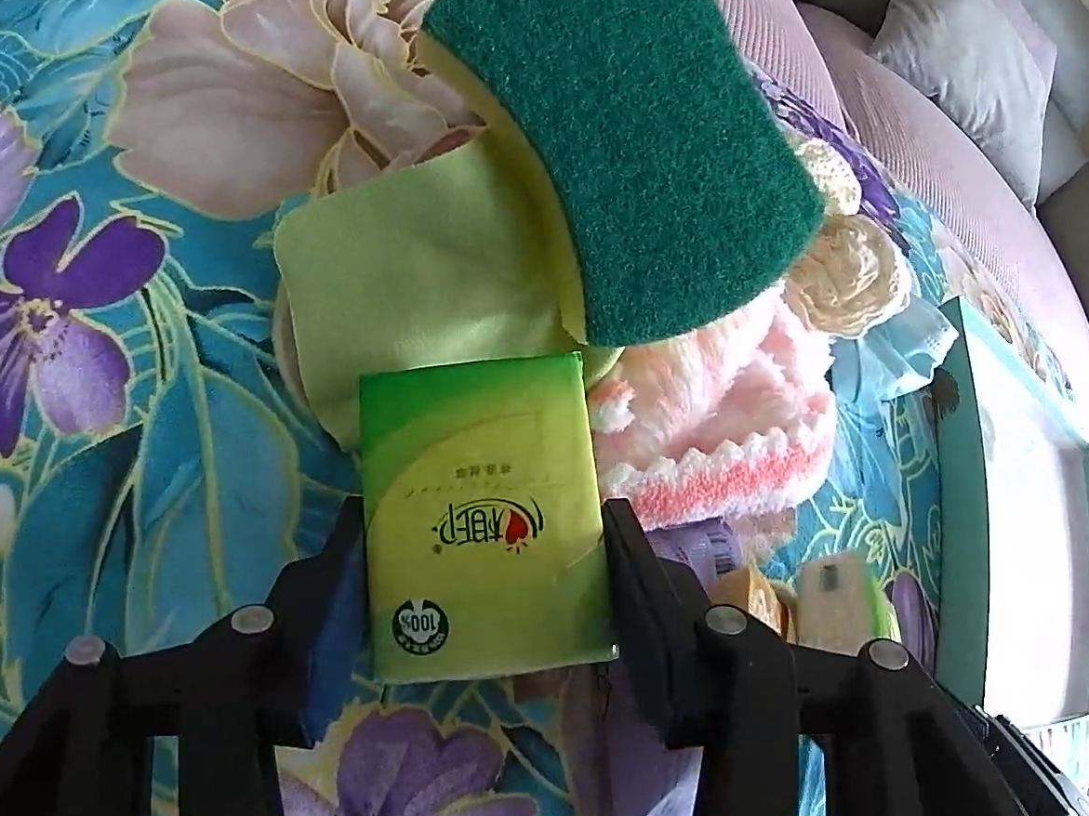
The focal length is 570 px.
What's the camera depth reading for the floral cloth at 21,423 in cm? Roughly 10.5 centimeters.
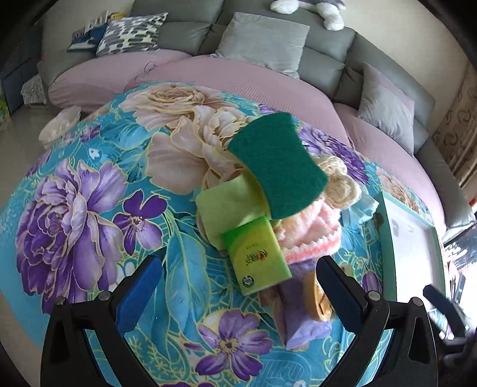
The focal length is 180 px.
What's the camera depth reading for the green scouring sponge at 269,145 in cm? Roughly 15.9 centimeters.
